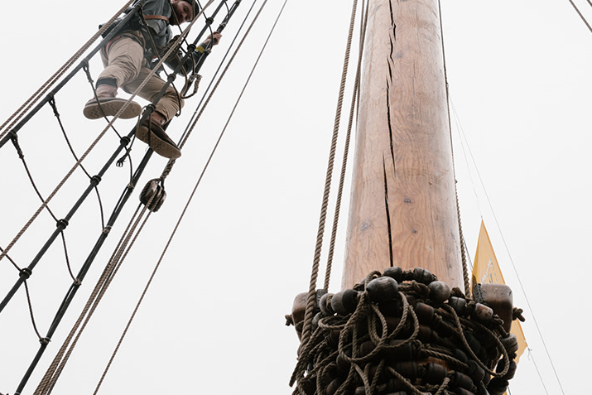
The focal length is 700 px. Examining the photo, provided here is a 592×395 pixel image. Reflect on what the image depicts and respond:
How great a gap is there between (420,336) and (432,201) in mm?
439

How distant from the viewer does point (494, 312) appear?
1418 mm

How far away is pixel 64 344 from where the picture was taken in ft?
10.2

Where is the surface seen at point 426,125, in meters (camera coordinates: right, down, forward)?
(0.35, -0.19, 1.83)

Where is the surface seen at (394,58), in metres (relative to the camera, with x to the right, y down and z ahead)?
(0.29, -0.41, 2.06)

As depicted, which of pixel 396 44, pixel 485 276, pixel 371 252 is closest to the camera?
pixel 371 252

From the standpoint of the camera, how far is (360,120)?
2029 mm

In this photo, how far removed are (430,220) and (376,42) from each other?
81cm

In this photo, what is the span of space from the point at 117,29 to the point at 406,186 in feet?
10.2

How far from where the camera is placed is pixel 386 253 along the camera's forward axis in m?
1.50

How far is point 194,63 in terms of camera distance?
4.71 meters

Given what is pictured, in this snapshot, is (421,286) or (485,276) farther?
(485,276)

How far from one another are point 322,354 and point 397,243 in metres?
0.31

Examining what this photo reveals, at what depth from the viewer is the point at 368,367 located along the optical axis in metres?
1.25

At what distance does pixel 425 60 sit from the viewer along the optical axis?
206 centimetres

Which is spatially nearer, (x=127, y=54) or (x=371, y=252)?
(x=371, y=252)

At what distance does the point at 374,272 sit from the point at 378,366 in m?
0.21

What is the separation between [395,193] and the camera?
1.62m

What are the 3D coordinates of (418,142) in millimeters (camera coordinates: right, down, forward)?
(312, -141, 1761)

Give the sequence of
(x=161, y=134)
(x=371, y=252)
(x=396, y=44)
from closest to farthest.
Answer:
1. (x=371, y=252)
2. (x=396, y=44)
3. (x=161, y=134)

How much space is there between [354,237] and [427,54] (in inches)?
29.8

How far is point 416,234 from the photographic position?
1535 millimetres

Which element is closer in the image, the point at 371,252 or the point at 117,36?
the point at 371,252
